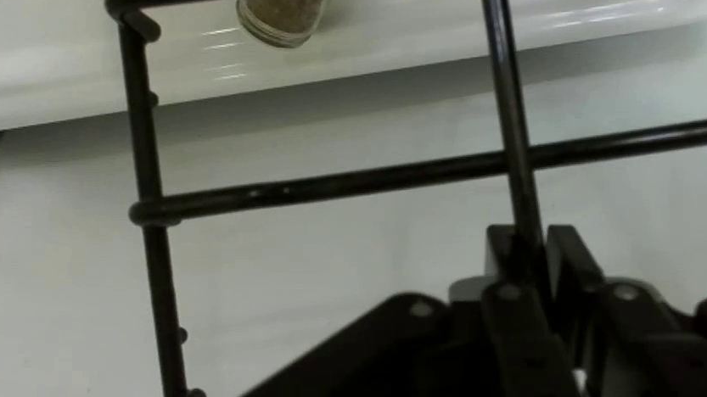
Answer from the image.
(1) Which is further into the scene, point [553, 254] or point [657, 93]?
Solution: Point [657, 93].
(2) I want to know how far point [657, 93] is from point [231, 161]. Roughly is fine.
Solution: 27 cm.
(3) If I'm looking through this camera, how far away is point [252, 198]? Roughly is fine.
Solution: 17 cm.
(4) Estimate the true distance between point [345, 123] and point [626, 39]. Roughly is fine.
Solution: 19 cm.
(5) Distance from camera to point [231, 161]: does it exceed 20 cm?
Solution: Yes.
